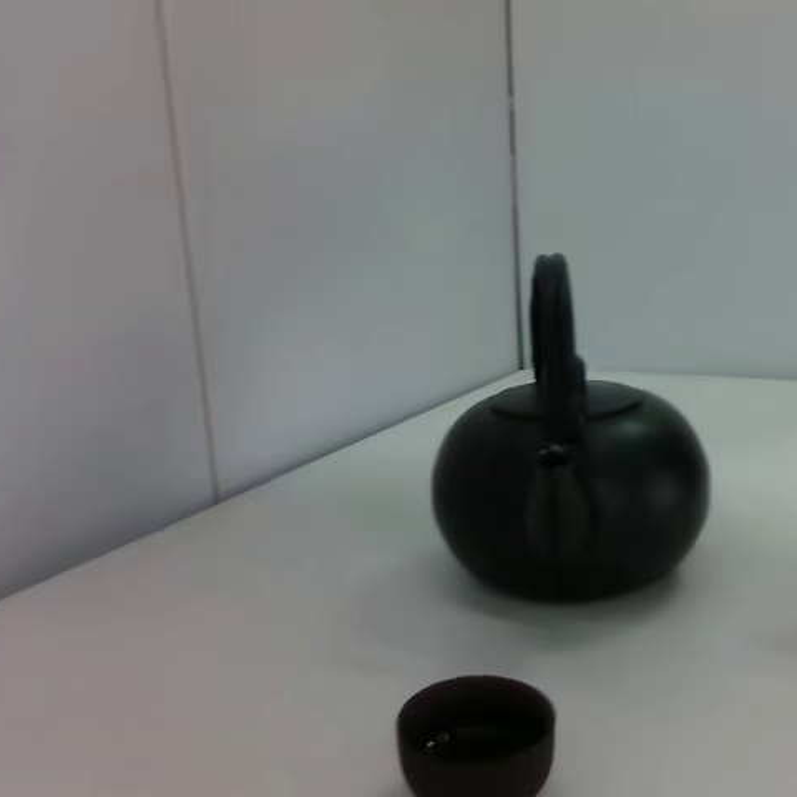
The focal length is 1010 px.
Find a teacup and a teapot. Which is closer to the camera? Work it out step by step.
Teacup: pixel (475, 736), depth ≈ 33.0 cm
Teapot: pixel (570, 497), depth ≈ 39.5 cm
Depths: 33.0 < 39.5
Answer: teacup
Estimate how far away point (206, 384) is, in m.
0.644
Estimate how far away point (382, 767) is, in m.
0.349
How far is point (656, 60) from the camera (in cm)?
85.3
